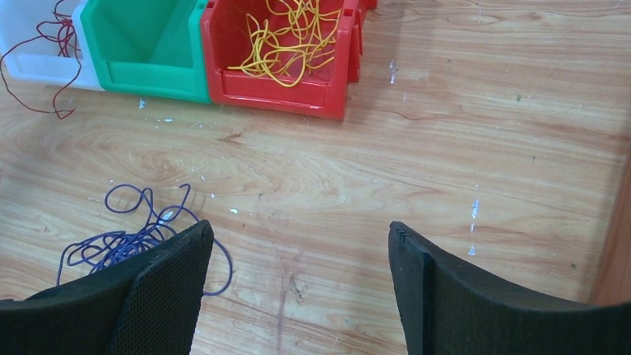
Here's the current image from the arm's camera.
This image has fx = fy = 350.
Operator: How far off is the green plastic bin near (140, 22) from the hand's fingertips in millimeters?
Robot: 329 mm
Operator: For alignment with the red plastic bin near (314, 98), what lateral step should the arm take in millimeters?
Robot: right: 5 mm
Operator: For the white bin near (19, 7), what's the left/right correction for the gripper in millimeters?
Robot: left: 297 mm
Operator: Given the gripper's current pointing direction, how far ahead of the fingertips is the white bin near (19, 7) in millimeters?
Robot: 286 mm
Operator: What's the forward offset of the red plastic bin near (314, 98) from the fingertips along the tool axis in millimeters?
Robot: 152 mm
